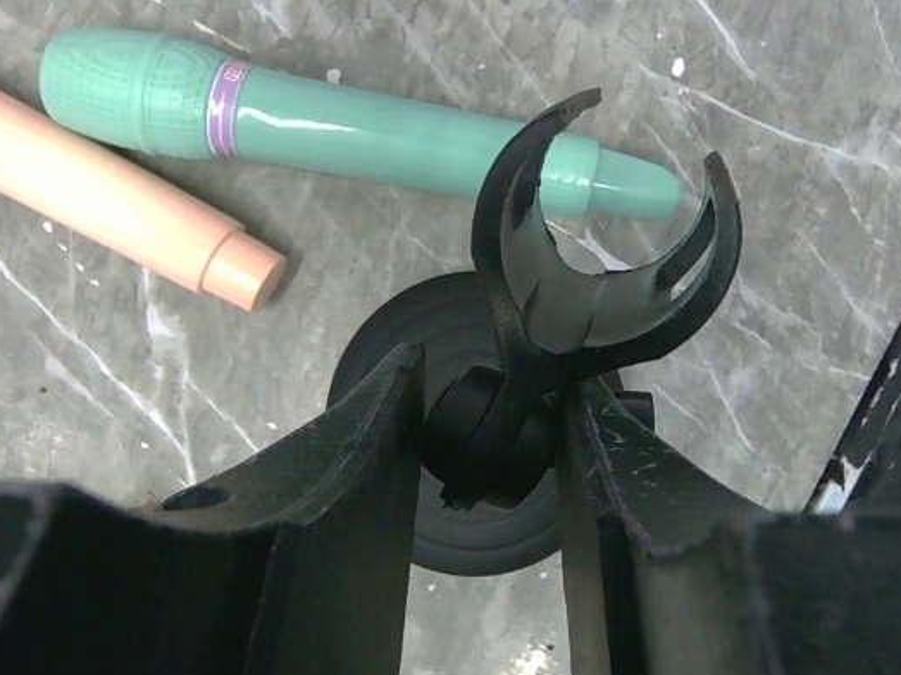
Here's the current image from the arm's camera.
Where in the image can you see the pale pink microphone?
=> (x=38, y=162)
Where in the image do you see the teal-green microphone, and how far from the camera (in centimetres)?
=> (x=364, y=128), 27.1 cm
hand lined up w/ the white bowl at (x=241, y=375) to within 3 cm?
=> I can't find the white bowl in this picture.
